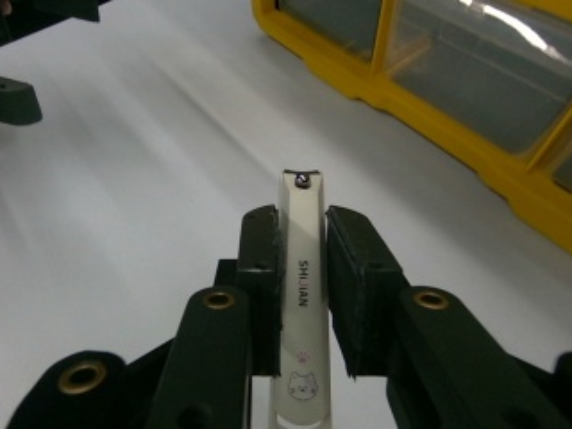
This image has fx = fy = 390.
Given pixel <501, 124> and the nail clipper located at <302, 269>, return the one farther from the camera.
pixel <501, 124>
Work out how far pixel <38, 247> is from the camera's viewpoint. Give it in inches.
10
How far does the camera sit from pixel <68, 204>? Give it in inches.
10
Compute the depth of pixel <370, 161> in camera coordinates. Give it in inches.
11
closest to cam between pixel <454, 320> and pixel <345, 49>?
pixel <454, 320>
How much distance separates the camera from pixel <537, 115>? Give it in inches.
8
